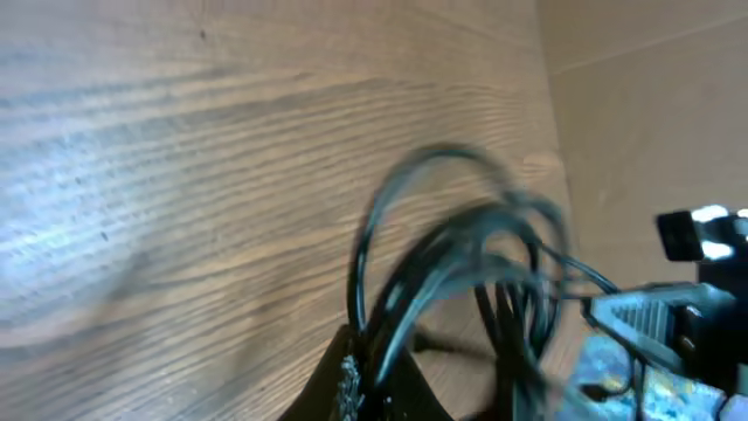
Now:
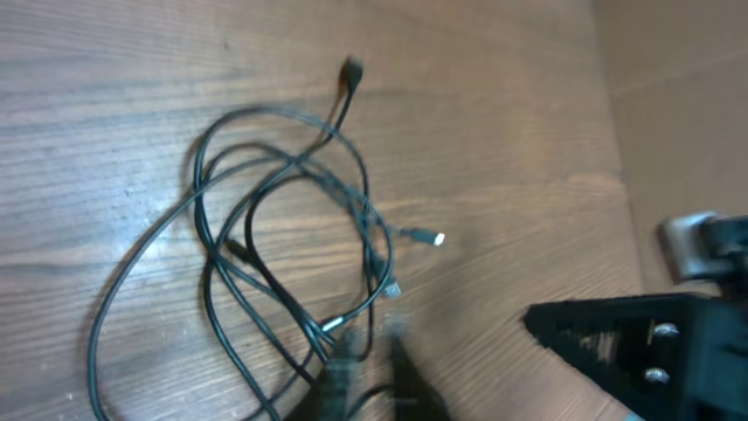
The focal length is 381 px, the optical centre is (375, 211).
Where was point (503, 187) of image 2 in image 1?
[474, 175]
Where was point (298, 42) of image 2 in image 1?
[282, 27]
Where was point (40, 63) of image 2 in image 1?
out of view
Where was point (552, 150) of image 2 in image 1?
[509, 133]
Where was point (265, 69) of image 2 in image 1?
[250, 61]
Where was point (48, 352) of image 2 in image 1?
out of view
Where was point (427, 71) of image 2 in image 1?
[406, 58]
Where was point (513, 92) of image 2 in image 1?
[478, 77]
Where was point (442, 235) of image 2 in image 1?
hidden
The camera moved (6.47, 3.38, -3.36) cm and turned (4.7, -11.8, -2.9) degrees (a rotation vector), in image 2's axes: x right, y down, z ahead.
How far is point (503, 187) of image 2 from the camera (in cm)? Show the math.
Same point in image 1: (474, 175)
Lens distortion: small
Without the rotation = (474, 175) rotated by (-4.7, 11.8, 2.9) degrees = (564, 212)
Disparity in x = 564 - 503 = 61 px
Pixels from centre = 564 - 375 = 189 px
Depth = (focal length * move right - pixels from centre * move ahead) / disparity = (381 * 6.47 - 189 * (-3.36)) / 61 = (2465.07 - (-635.04)) / 61 = 3100.11 / 61 = 50.8 cm
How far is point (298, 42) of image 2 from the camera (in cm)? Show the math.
Same point in image 1: (282, 27)
Lens distortion: small
Without the rotation = (282, 27) rotated by (-4.7, 11.8, 2.9) degrees = (372, 66)
Disparity in x = 372 - 298 = 74 px
Pixels from centre = 372 - 375 = -3 px
Depth = (focal length * move right - pixels from centre * move ahead) / disparity = (381 * 6.47 - (-3) * (-3.36)) / 74 = (2465.07 - 10.08) / 74 = 2454.99 / 74 = 33.2 cm
